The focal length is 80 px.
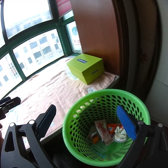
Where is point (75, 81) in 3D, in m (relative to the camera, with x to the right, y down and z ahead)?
(-0.052, -0.016, 0.475)

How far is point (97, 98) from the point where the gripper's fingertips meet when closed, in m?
0.201

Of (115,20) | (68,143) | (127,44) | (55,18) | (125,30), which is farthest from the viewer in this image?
(55,18)

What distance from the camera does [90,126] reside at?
361mm

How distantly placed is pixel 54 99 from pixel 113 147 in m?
0.394

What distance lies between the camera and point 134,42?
0.389m

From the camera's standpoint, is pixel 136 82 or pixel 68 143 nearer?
pixel 68 143

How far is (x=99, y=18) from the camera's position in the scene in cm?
27.9

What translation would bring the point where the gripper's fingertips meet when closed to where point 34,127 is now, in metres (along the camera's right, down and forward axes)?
(-0.057, 0.009, -0.068)

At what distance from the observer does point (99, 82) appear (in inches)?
16.02

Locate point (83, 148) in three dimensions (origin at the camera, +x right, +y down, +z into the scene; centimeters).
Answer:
(-0.2, 22.7, 21.2)

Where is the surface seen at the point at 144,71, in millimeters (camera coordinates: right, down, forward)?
(520, -109, 530)

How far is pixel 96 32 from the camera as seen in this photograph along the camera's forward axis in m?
0.353

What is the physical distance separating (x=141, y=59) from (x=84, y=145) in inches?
26.90

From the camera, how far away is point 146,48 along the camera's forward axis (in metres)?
0.413

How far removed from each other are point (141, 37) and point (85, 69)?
0.494m

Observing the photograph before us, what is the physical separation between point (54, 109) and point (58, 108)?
25.8cm

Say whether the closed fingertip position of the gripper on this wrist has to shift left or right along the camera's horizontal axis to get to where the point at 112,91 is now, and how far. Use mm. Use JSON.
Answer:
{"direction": "right", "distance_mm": 105}

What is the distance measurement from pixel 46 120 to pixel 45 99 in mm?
382

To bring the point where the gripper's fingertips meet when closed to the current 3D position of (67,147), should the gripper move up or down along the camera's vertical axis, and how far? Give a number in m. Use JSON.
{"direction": "down", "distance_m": 0.135}

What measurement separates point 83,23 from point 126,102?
18.61 inches

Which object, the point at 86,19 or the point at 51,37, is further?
the point at 51,37

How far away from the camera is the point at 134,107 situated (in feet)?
0.779

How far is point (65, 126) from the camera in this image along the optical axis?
219 mm

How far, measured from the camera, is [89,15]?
30.7 centimetres

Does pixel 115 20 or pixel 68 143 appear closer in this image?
pixel 68 143

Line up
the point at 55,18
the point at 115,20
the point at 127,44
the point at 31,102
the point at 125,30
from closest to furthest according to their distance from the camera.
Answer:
the point at 115,20, the point at 125,30, the point at 127,44, the point at 31,102, the point at 55,18
